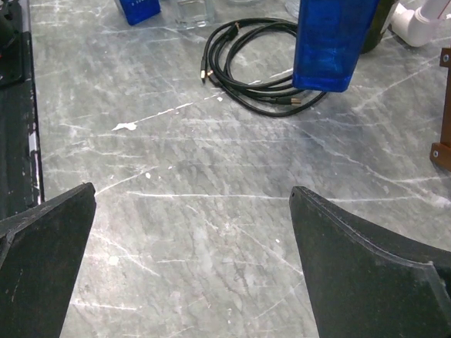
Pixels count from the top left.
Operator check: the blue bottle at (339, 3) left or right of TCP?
right
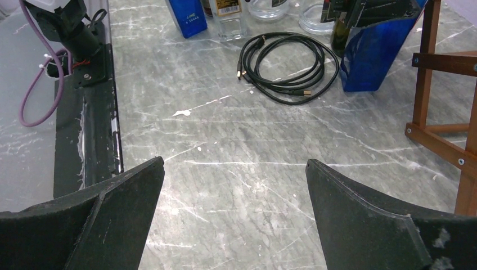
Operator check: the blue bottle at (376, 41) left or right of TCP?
right
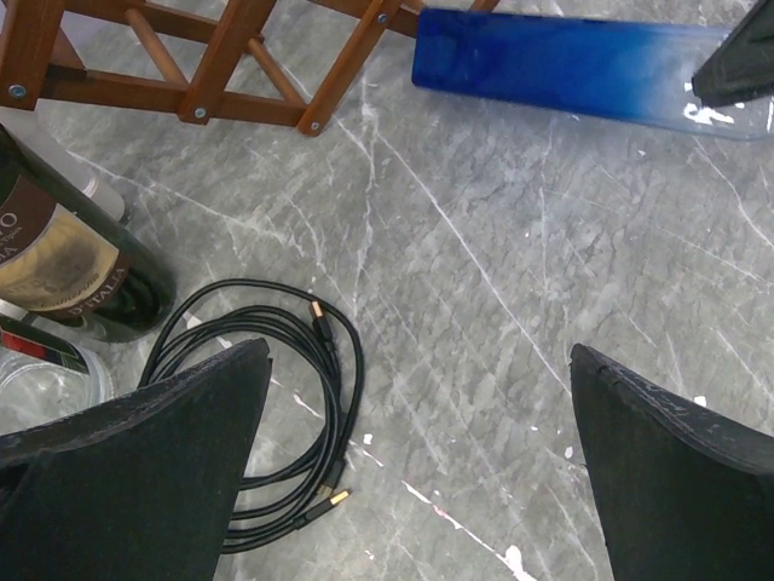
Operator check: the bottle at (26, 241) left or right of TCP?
left
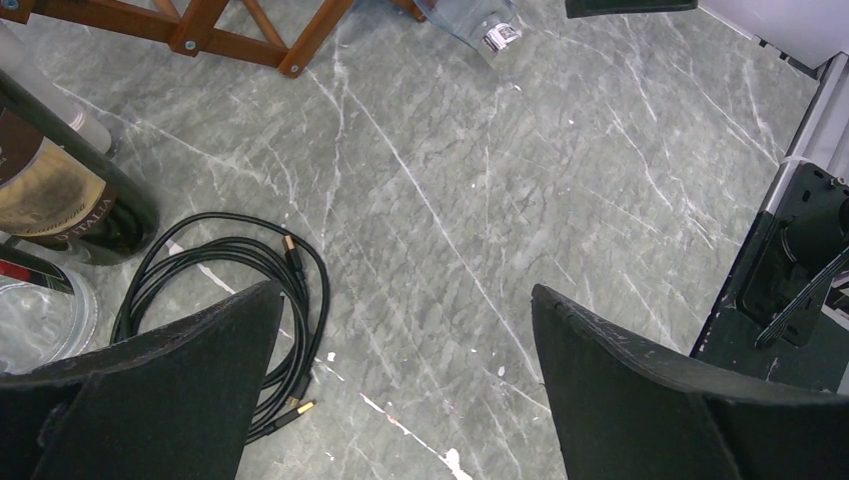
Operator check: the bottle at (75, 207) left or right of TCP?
left
